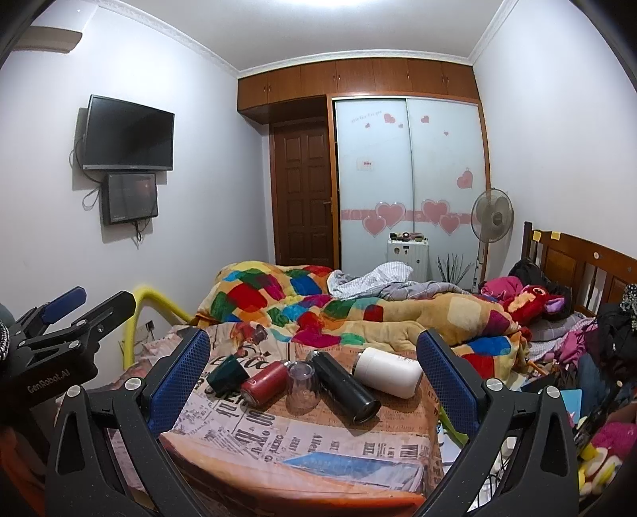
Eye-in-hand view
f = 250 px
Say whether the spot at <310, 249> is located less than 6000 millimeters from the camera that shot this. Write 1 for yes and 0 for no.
1
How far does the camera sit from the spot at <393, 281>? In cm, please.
The depth is 104.7 centimeters.
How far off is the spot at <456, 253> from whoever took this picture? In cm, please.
The camera is 207.4 centimeters from the spot at <456, 253>.
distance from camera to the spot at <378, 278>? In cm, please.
118.2 centimeters, roughly.
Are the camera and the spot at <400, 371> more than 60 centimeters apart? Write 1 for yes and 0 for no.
0
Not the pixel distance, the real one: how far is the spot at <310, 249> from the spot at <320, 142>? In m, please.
It's about 1.384 meters.
